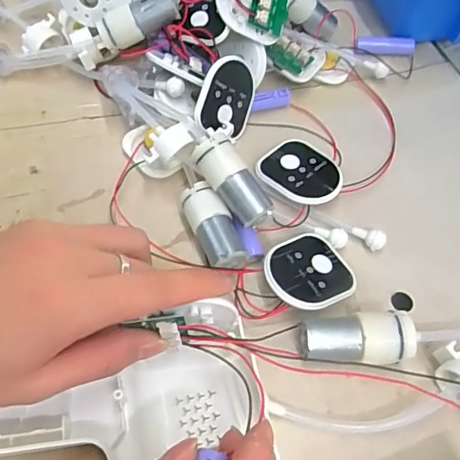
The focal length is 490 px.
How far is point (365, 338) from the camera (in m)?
0.26
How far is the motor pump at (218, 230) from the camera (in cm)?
31.0
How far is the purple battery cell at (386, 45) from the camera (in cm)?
43.0
